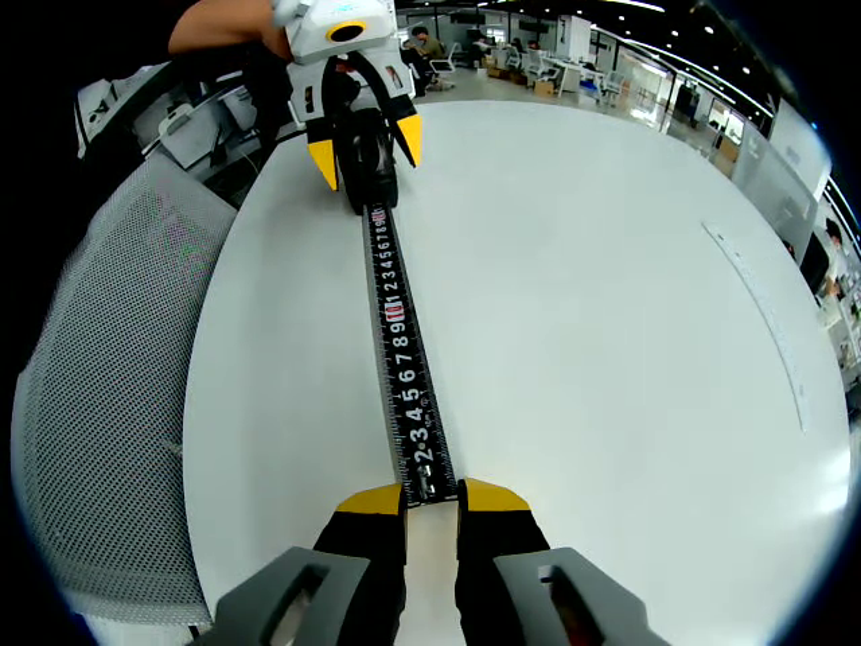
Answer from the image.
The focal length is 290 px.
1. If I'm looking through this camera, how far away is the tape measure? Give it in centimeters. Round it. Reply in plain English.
Looks like 13 cm.
